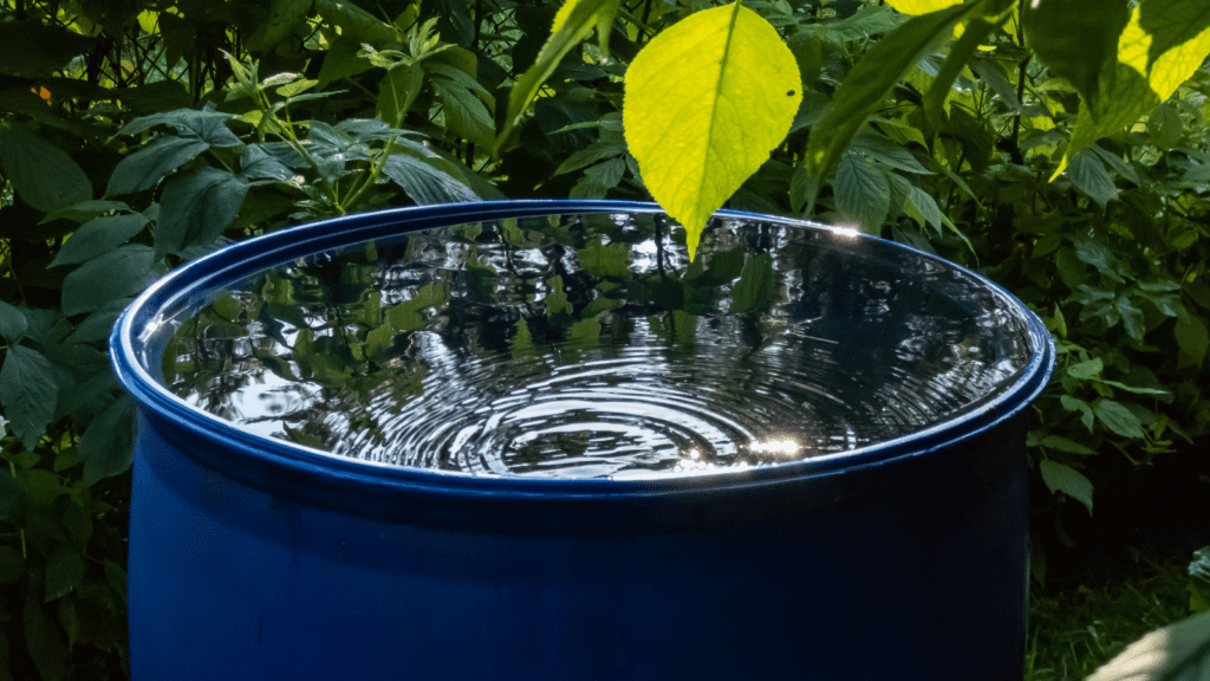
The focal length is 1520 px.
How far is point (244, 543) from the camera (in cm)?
89.9
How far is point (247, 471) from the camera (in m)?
0.88
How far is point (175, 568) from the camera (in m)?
0.95
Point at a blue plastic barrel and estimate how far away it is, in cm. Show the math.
Pixel: (568, 543)
Opposite edges: (134, 514), (1026, 550)
Size in the image = √((1026 - 134)² + (550 - 514)²) = 893 px
Physical size ≈ 51.3 cm
Distance = focal length × physical size / size in the image = 1520 × 51.3 / 893 = 87.3 cm
